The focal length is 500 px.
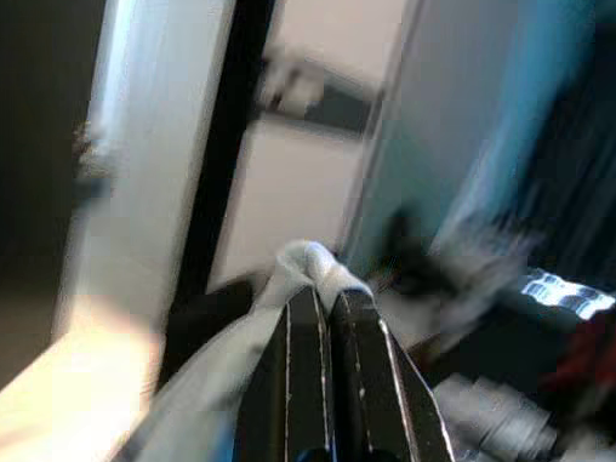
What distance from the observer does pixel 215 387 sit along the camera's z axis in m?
0.099

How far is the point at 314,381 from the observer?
0.247ft

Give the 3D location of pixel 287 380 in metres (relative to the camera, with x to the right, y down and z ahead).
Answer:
(-0.003, 0.023, 0.075)

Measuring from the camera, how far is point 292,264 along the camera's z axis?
0.117 m

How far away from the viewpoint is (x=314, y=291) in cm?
9.9

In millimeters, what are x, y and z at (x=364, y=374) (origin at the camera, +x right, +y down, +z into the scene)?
(9, 22, 77)

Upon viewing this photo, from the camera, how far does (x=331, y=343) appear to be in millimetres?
89

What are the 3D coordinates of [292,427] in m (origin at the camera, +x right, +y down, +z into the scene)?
(-0.002, 0.027, 0.068)

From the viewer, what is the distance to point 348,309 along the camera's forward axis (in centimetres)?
9.2

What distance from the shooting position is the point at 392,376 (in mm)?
77

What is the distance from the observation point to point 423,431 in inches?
2.78

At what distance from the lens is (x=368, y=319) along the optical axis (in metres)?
0.089

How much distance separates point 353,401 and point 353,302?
0.024 m
